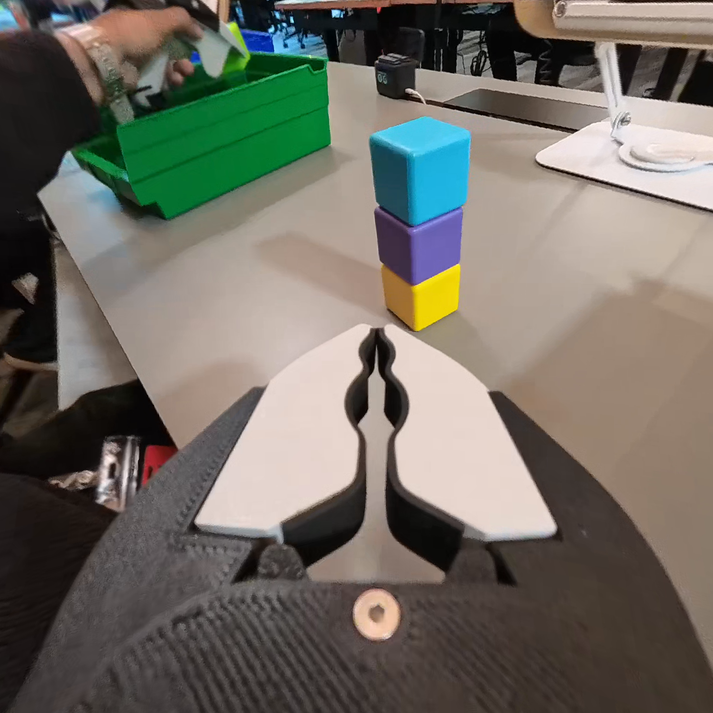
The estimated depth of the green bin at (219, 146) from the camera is 45.0cm.
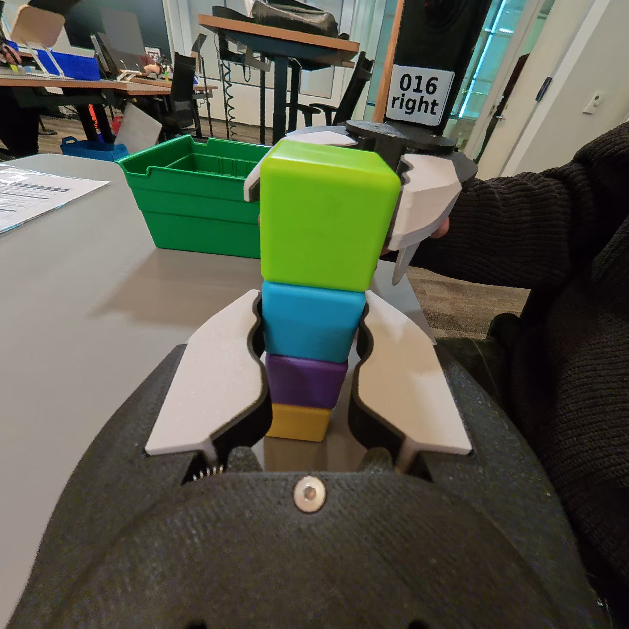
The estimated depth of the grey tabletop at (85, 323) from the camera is 23.6cm.
